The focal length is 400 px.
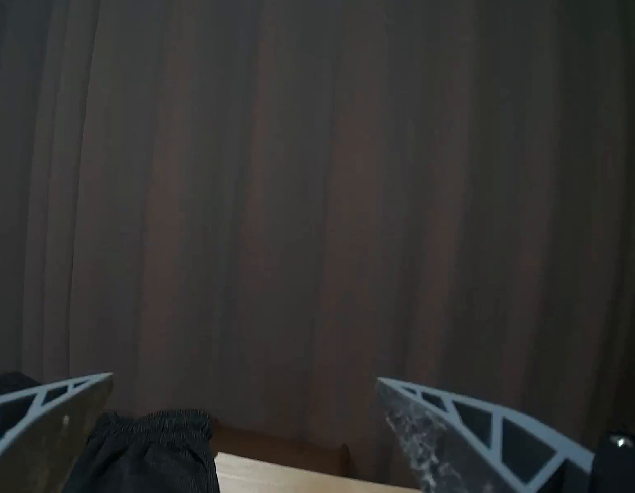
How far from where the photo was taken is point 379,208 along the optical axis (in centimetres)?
100.7

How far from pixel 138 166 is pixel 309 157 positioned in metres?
0.470

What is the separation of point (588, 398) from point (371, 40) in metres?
1.022

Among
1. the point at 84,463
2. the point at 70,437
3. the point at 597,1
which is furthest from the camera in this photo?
the point at 597,1

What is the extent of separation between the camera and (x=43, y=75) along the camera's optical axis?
101.7 cm

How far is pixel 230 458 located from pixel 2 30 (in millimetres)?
1427

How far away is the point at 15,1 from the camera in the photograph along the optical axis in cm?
101.9

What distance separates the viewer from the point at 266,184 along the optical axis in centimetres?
103.2

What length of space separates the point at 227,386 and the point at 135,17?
1.072 m

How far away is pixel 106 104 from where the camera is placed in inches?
40.50

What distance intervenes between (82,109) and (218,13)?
0.465 meters

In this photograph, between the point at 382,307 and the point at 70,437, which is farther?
the point at 382,307

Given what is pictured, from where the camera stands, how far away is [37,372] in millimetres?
1053

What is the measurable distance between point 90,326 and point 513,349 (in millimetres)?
1124

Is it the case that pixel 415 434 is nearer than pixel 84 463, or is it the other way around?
pixel 415 434

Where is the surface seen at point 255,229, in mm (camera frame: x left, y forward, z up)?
(158, 1038, 47)

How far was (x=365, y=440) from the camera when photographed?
1.045 m

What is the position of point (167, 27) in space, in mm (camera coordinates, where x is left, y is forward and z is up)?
(397, 1027, 611)

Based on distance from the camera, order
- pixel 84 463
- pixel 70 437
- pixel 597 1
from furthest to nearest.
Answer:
pixel 597 1
pixel 84 463
pixel 70 437

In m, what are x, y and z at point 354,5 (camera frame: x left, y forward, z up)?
(-0.105, 0.995, 0.603)

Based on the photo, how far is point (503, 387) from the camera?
0.975m

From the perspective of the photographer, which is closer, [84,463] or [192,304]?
[84,463]

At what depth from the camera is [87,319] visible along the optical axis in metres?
1.045
